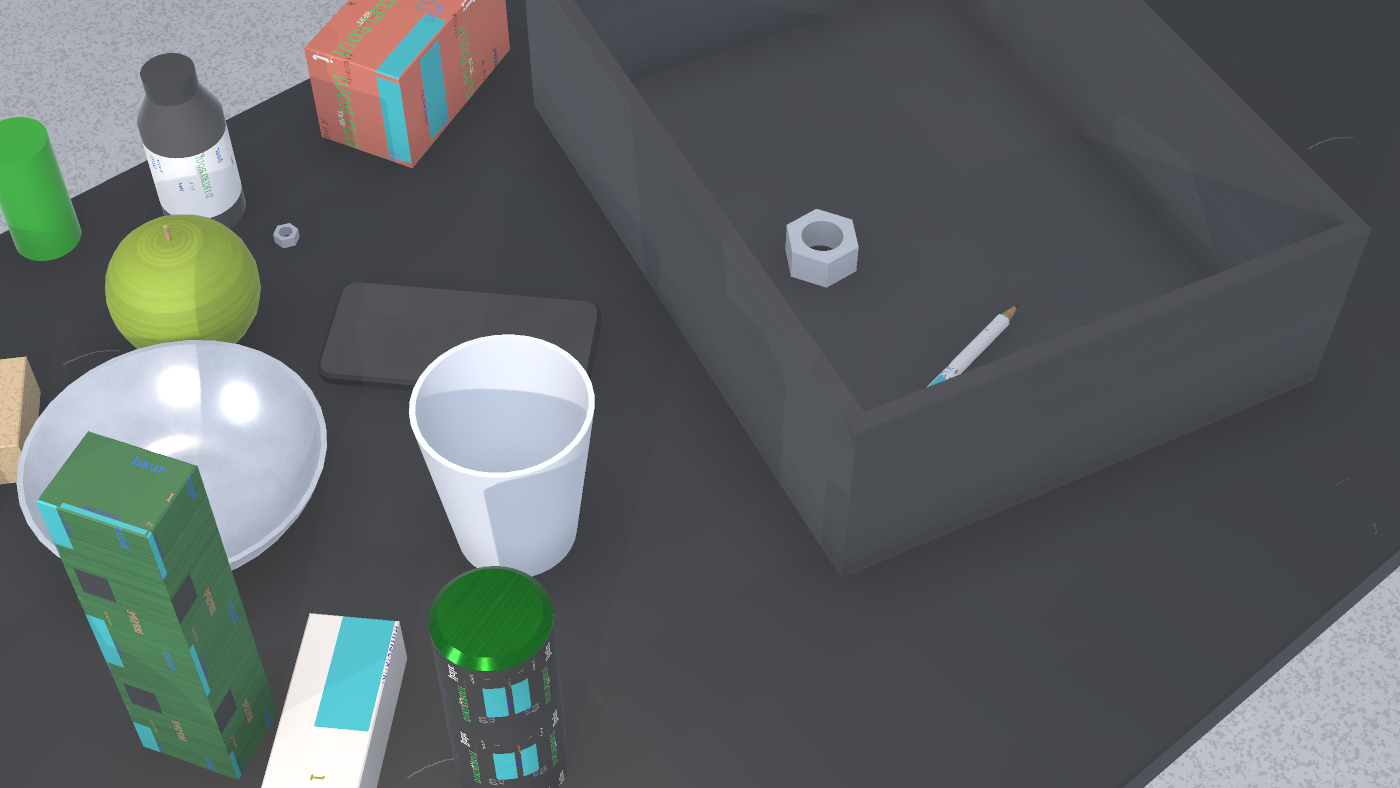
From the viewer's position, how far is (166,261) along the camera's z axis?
102.9 centimetres

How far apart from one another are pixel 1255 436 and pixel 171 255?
59.2 cm

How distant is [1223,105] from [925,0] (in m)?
0.289

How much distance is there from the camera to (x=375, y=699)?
2.967ft

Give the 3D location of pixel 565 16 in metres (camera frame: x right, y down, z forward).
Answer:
(-0.076, -0.213, 1.091)

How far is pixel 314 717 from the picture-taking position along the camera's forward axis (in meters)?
0.898

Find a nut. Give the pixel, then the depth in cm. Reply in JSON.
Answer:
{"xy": [823, 235], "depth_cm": 113.1}

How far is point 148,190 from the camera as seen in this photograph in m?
1.170

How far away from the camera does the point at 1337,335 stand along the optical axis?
109.7 centimetres

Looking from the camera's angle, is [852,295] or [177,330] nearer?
[177,330]

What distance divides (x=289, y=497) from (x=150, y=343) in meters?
0.122

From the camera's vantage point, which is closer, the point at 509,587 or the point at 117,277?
the point at 509,587

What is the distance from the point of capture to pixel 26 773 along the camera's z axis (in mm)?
918

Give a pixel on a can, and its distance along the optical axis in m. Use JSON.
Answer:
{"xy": [500, 679], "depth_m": 0.810}

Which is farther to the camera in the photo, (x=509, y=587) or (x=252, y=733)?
(x=252, y=733)

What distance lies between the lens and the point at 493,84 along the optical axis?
1232mm

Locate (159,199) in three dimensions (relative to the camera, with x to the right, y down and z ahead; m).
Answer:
(-0.319, -0.115, 1.139)

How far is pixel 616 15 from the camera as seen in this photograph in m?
1.184

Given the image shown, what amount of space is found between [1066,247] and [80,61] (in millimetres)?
1795
